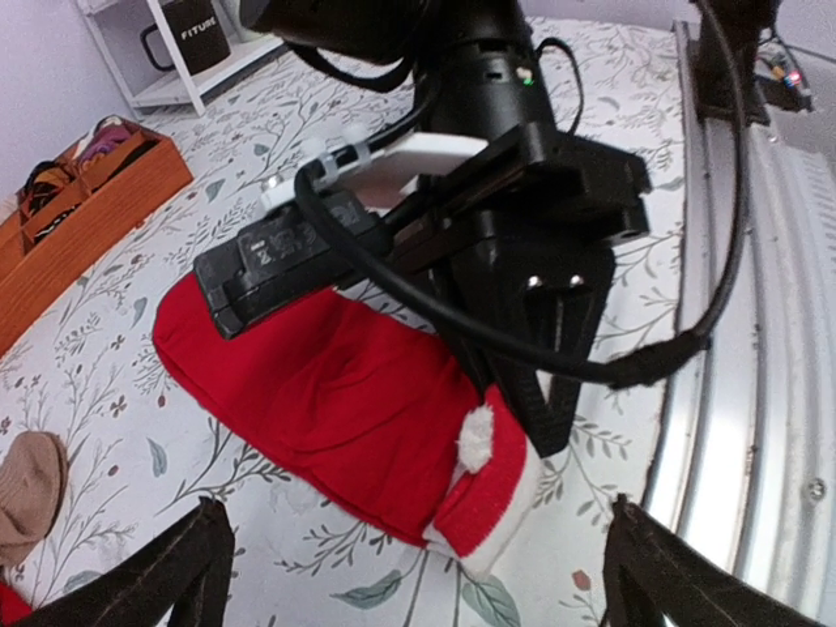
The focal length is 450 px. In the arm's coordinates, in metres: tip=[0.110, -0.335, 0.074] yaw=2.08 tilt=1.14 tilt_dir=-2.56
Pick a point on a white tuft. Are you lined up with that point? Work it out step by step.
White tuft: at (477, 430)
Where the gripper would land, going straight down: (444, 565)
Error right in the picture ≈ 0.016 m
Error up in the picture ≈ 0.039 m
Picture right, in the arm's axes = (cos(yaw), sin(yaw)) = (cos(2.08), sin(2.08)) = (-0.487, 0.873)
Picture up, in the arm's axes = (-sin(yaw), cos(yaw)) = (-0.873, -0.487)
Move = error right × picture right + error up × picture up = 0.016 × (-0.487, 0.873) + 0.039 × (-0.873, -0.487) = (-0.042, -0.005) m
Goal = tip + move = (0.110, -0.335) + (-0.042, -0.005) = (0.068, -0.340) m
Length of the move = √((-0.042)² + (-0.005)²) = 0.042 m
Lined up (within 0.02 m)? 0.042 ≥ 0.02, so no
